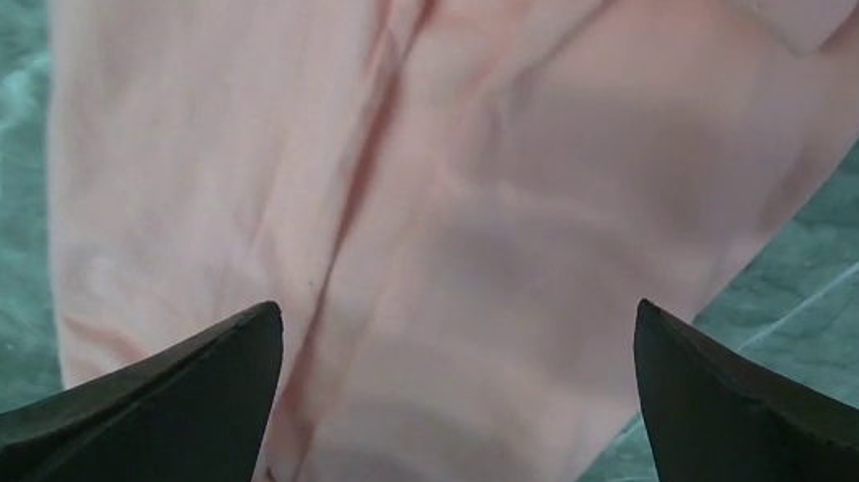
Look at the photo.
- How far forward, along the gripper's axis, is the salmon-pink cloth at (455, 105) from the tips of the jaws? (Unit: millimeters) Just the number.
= 71
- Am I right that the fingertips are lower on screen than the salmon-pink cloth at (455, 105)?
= yes
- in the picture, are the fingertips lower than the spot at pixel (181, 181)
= yes
